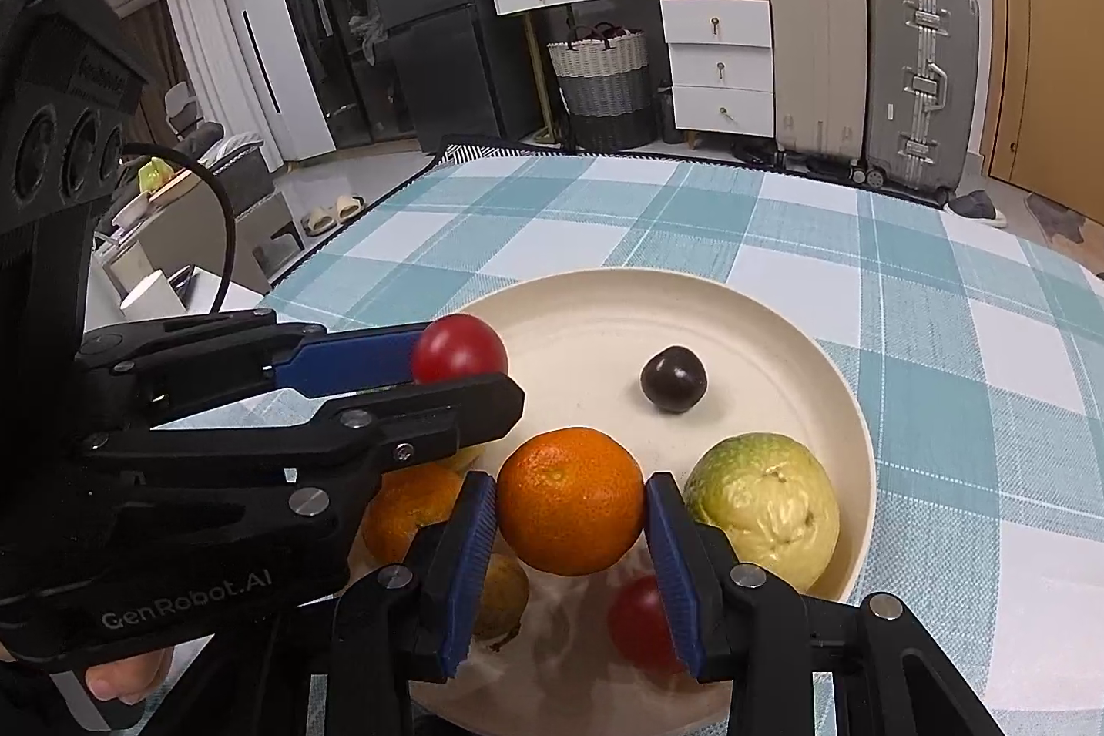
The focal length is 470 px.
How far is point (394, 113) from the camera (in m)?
2.074
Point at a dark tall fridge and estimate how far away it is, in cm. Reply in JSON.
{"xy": [446, 18], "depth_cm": 144.1}
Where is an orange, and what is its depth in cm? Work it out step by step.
Location: (570, 491)
Opposite edges: (570, 428), (570, 575)
Size in the image = 575 - 428 = 147 px
Actual size ~ 3.9 cm
Distance = focal length * actual size / size in the image = 470 * 3.9 / 147 = 12.5 cm
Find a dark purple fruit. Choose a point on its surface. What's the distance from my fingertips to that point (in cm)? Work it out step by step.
Where the fingertips would meet: pixel (573, 502), depth ~ 12.9 cm
Dark purple fruit: pixel (672, 383), depth ~ 18.1 cm
Ahead = object depth - fingertip depth = 18.1 - 12.9 = 5.2 cm
Right of the fingertips ~ 3.9 cm
Down from the fingertips ~ -3.2 cm
Distance = sqrt(ahead**2 + right**2 + down**2) = sqrt(5.2**2 + 3.9**2 + (-3.2)**2) = 7.2 cm
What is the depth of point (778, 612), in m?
0.065
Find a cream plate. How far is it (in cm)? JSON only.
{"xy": [578, 334], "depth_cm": 23.2}
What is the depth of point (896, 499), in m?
0.145
